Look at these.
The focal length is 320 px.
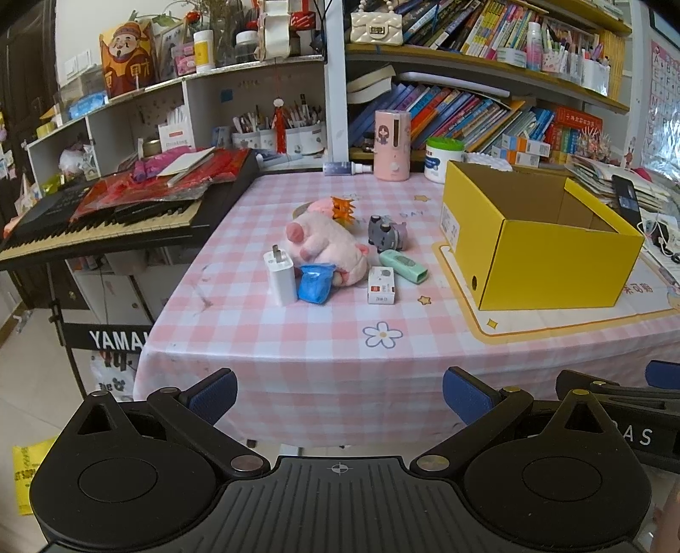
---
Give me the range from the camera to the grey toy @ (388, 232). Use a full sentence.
The distance from the camera to the grey toy @ (388, 232) is 43.3 cm.
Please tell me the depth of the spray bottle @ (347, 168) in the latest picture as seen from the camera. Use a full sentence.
The range from the camera to the spray bottle @ (347, 168) in the latest picture is 73.7 cm.
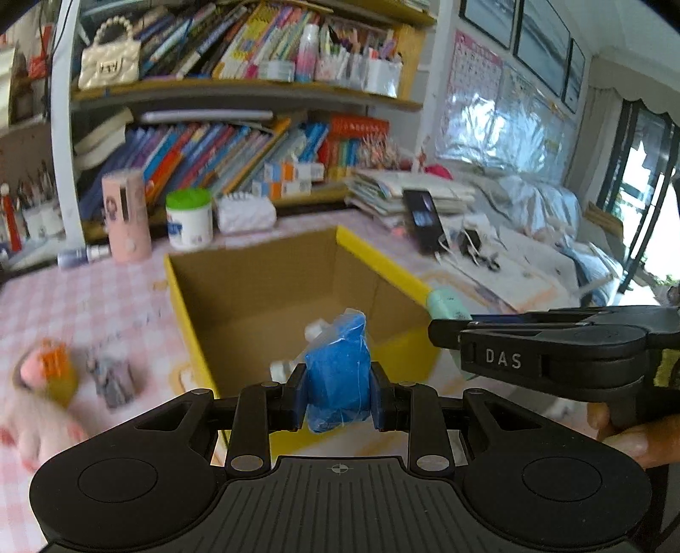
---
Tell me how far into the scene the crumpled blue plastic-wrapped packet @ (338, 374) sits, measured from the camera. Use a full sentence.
The depth of the crumpled blue plastic-wrapped packet @ (338, 374) is 12.6 cm.
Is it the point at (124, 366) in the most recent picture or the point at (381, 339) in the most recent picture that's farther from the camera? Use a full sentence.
For the point at (124, 366) in the most recent picture versus the point at (381, 339) in the most recent picture, the deeper object is the point at (381, 339) in the most recent picture.
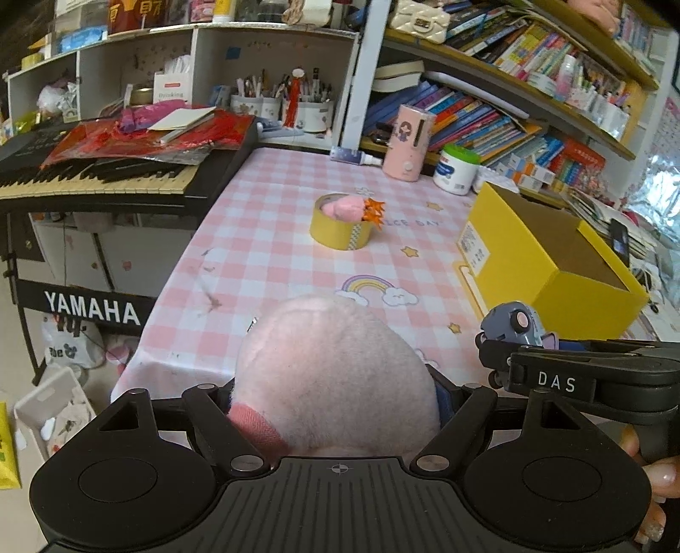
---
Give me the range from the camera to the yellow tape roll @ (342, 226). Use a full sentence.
Looking through the camera, the yellow tape roll @ (342, 226) is about 40.0 cm away.
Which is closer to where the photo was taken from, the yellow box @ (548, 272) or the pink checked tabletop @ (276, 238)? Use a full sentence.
In the comparison between the yellow box @ (548, 272) and the pink checked tabletop @ (276, 238), the closer to the camera is the yellow box.
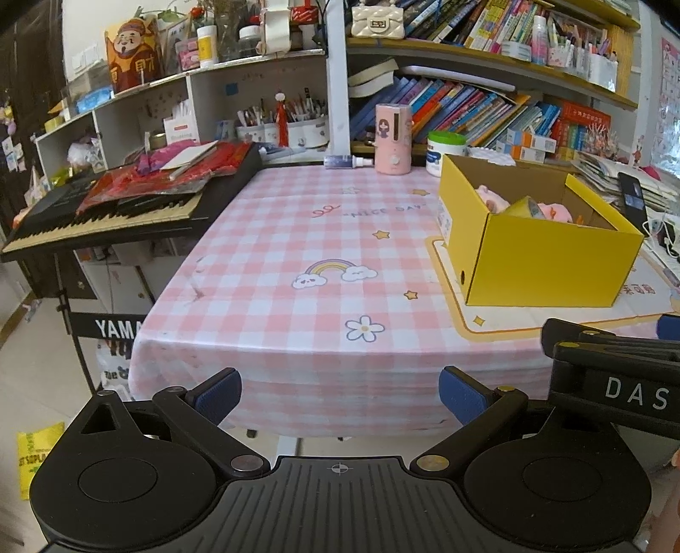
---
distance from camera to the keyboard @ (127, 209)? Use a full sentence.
The keyboard @ (127, 209) lies at roughly 56.6 cm from the camera.
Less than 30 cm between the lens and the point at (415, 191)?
no
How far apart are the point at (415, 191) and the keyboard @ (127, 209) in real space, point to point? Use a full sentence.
The distance separating the point at (415, 191) and the keyboard @ (127, 209) is roughly 62.7 cm.
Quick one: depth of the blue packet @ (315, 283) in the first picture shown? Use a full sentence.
In camera coordinates, the blue packet @ (315, 283) in the first picture shown has a depth of 35.8 cm.
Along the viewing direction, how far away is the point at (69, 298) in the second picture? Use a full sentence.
The estimated depth of the point at (69, 298) in the second picture from the camera is 39.5 cm.
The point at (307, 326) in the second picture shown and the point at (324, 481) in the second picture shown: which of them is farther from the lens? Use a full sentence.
In terms of distance to the camera, between the point at (307, 326) in the second picture shown and the point at (324, 481) in the second picture shown the larger belongs to the point at (307, 326) in the second picture shown.
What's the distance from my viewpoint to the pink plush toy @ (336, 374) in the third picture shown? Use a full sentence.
The photo places the pink plush toy @ (336, 374) in the third picture shown at a depth of 9.7 cm.
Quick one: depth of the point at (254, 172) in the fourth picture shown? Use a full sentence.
The point at (254, 172) in the fourth picture shown has a depth from the camera of 76.0 cm.
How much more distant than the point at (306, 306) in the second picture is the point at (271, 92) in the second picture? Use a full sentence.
The distance from the camera to the point at (271, 92) in the second picture exceeds that to the point at (306, 306) in the second picture by 18.0 cm.
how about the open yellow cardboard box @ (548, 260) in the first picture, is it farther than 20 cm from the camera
yes
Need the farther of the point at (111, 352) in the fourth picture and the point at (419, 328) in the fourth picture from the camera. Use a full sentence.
Of the point at (111, 352) in the fourth picture and the point at (419, 328) in the fourth picture, the camera is farther from the point at (111, 352) in the fourth picture.
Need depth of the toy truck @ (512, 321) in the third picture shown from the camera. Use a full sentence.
The distance from the camera to the toy truck @ (512, 321) in the third picture shown is 18.2 cm.
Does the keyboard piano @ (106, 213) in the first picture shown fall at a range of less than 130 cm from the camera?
yes
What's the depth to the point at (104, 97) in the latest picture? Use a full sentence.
Relative to the camera, the point at (104, 97) in the latest picture sits at a depth of 68.2 cm.
